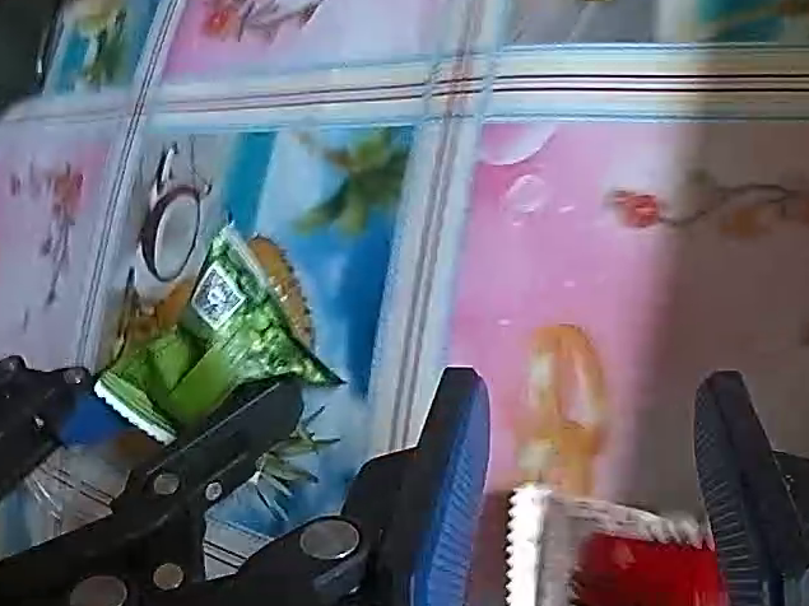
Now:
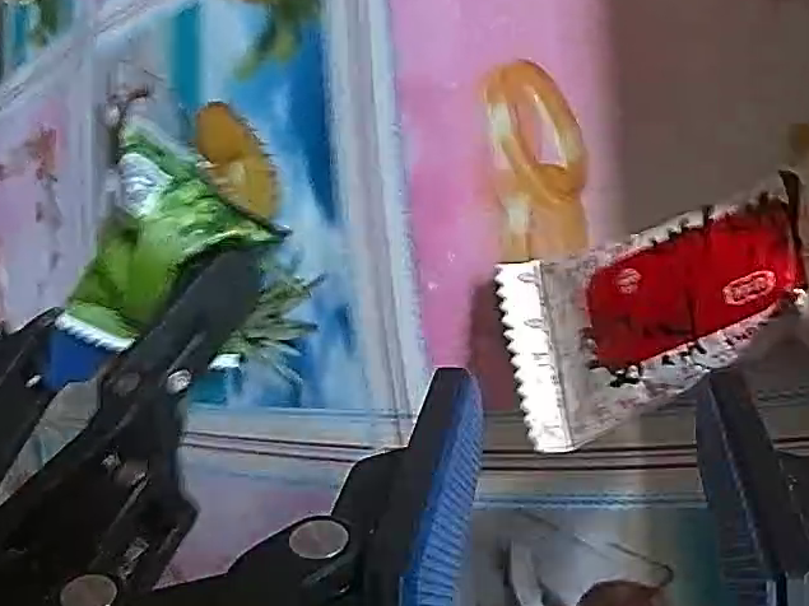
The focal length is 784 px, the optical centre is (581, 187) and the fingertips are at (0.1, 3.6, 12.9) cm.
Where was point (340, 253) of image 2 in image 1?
[359, 426]
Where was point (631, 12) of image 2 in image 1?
[683, 318]
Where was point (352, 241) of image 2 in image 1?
[375, 419]
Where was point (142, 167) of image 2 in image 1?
[222, 281]
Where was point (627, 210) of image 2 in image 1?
[632, 483]
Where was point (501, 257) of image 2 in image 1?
[514, 482]
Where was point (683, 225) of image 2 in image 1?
[677, 527]
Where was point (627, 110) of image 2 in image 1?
[655, 399]
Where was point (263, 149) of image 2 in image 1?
[305, 304]
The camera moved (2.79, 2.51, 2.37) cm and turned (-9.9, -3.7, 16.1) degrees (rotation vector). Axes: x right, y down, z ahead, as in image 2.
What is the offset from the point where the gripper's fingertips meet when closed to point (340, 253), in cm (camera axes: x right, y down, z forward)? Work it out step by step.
Match in image 1: (359, 426)
Lens distortion: noticeable, but triangulation still works here
With the camera's turn undone = (359, 426) rotated by (9.9, 3.7, -16.1) degrees = (472, 325)
Disparity in x = 472 − 340 = 132 px
Pixels from centre = 472 − 581 = -109 px
Depth = (focal length × move right − pixels from centre × move ahead) ÷ disparity = (784 × 2.79 − (-109) × 2.37) ÷ 132 = (2187.36 − (-258.33)) ÷ 132 = 2445.69 ÷ 132 = 18.5 cm
Right of the camera ≈ -5.9 cm
Down from the camera ≈ 1.6 cm
Offset = (right, down, depth) − fingertips = (-5.9, 1.6, 18.5) − (0.1, 3.6, 12.9) = (-6.0, -2.0, 5.6) cm
Would the fingertips close on that exact spot? no
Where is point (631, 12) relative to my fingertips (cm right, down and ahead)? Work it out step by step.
Match in image 1: (683, 318)
Lens distortion: small
With the camera's turn undone = (683, 318) rotated by (9.9, 3.7, -16.1) degrees = (747, 143)
Disparity in y = 143 − 12 = 131 px
Pixels from centre = 143 − 187 = -44 px
Depth = (focal length × move down − pixels from centre × move ahead) ÷ disparity = (784 × 2.51 − (-44) × 2.37) ÷ 131 = (1967.84 − (-104.28)) ÷ 131 = 2072.12 ÷ 131 = 15.8 cm
Right of the camera = (x − centre x) × depth ÷ focal length = (631 − 581) × 15.8 ÷ 784 = 1.0 cm
Down from the camera = (y − centre y) × depth ÷ focal length = (12 − 187) × 15.8 ÷ 784 = -3.5 cm
Offset = (right, down, depth) − fingertips = (1.0, -3.5, 15.8) − (0.1, 3.6, 12.9) = (0.9, -7.1, 2.9) cm
Would the fingertips close on that exact spot? no
